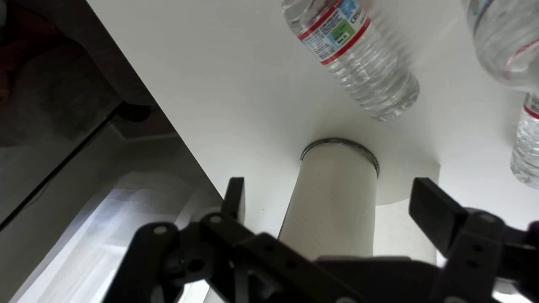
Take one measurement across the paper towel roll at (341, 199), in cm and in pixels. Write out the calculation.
Real size ≈ 12.0 cm
Opposite edges: (291, 195), (375, 202)
Size in pixels = sqrt((375 - 291)^2 + (202 - 195)^2) = 84 px
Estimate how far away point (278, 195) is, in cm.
62.0
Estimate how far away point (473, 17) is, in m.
0.201
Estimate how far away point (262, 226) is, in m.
0.724
